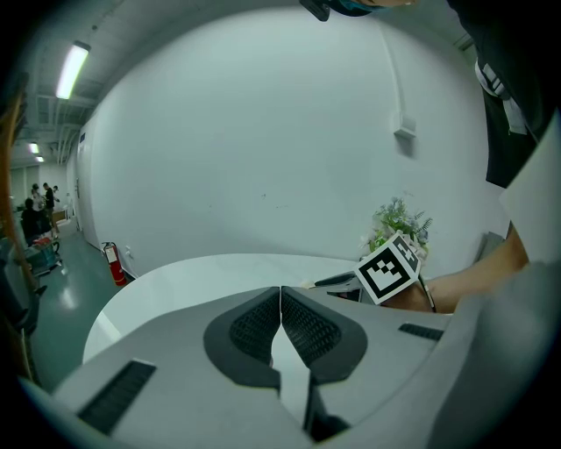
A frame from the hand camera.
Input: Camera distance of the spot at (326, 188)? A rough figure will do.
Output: 47 centimeters.
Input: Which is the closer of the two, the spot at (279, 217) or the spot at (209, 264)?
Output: The spot at (209, 264).
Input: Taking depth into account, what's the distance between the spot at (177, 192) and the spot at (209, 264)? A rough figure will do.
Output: 44 centimeters.
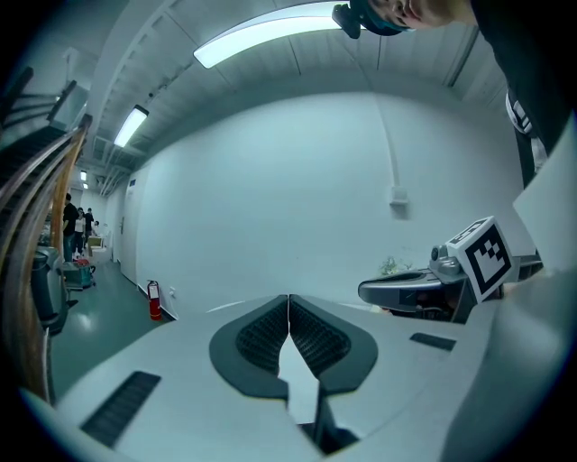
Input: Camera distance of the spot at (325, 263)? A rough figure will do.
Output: 71 centimeters.
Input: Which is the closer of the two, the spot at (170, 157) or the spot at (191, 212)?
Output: The spot at (191, 212).
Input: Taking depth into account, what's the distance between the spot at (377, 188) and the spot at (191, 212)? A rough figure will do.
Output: 142 centimeters.
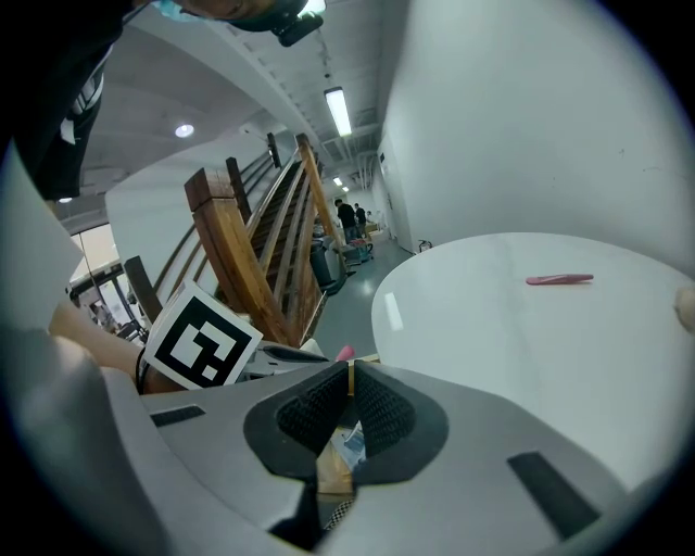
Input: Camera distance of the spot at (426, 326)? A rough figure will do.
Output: 17 centimeters.
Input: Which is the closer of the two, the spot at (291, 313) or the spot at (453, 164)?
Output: The spot at (453, 164).
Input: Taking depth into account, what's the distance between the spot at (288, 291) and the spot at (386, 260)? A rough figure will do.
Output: 213 centimeters.
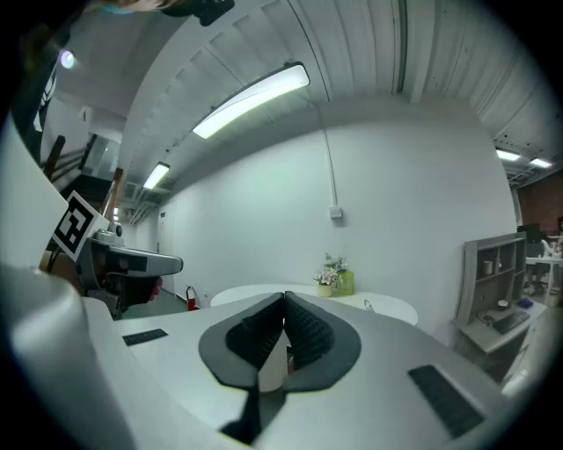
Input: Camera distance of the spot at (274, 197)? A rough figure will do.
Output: 131 centimeters.
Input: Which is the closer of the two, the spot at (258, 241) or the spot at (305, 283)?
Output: The spot at (305, 283).
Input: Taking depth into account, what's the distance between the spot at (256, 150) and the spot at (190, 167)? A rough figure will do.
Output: 183 centimeters.
